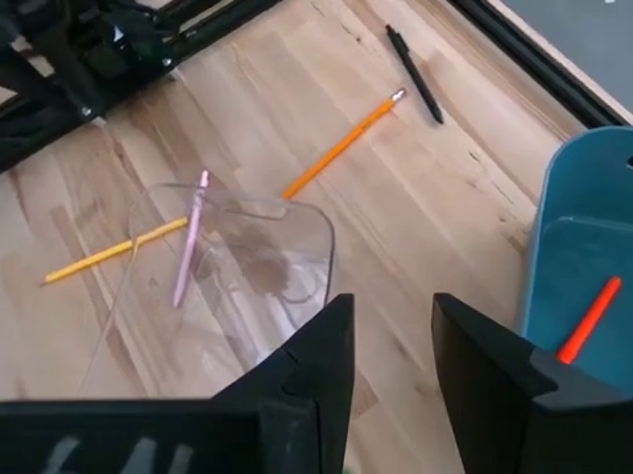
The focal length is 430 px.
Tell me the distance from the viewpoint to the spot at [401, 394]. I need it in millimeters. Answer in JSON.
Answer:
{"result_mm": 363}
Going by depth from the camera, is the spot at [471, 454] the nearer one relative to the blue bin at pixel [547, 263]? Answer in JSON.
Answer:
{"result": true}
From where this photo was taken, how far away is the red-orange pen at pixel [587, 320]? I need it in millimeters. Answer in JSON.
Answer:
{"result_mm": 347}
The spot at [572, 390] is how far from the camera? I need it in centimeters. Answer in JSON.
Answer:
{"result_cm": 5.8}
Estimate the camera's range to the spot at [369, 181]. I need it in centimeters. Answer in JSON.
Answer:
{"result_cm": 43.8}
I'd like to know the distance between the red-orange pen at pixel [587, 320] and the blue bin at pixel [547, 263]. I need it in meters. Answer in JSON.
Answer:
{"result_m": 0.058}
